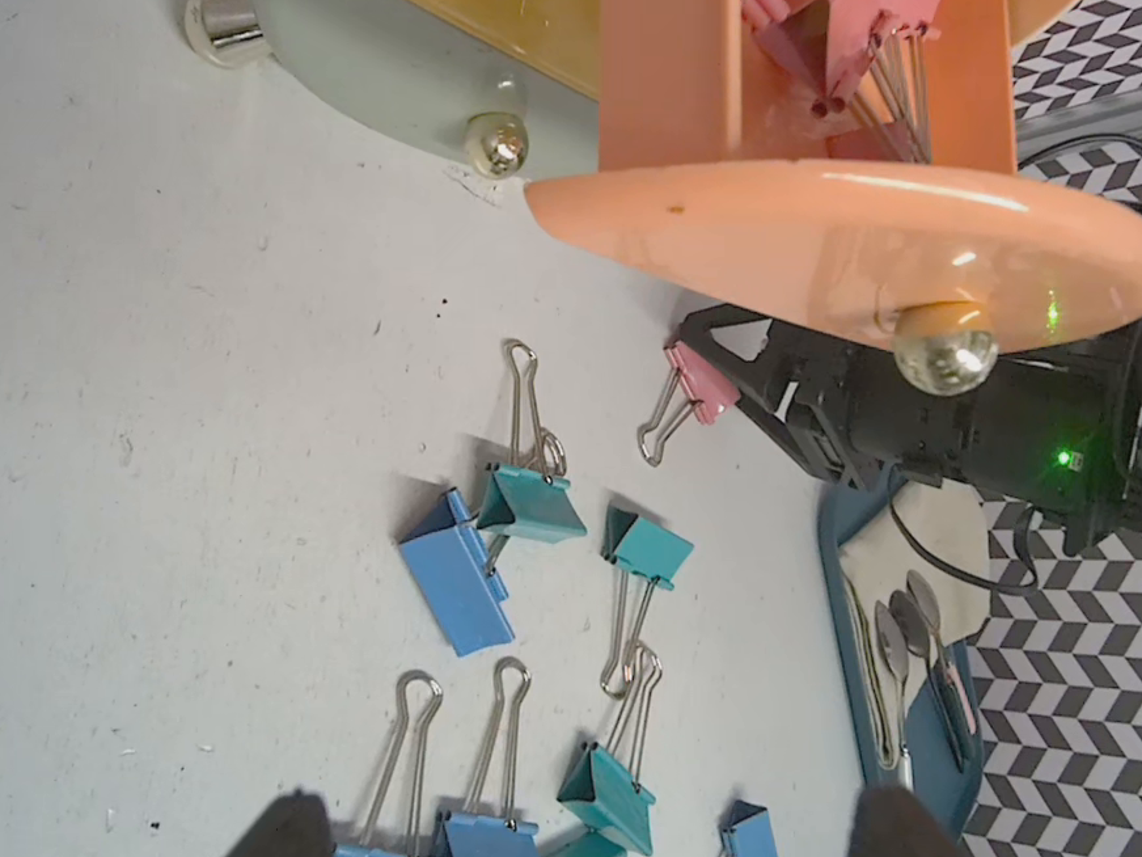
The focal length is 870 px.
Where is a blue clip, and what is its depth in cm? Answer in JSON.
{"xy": [444, 553], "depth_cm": 32.8}
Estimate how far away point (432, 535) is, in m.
0.326
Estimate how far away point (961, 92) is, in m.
0.309
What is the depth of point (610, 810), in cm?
38.1
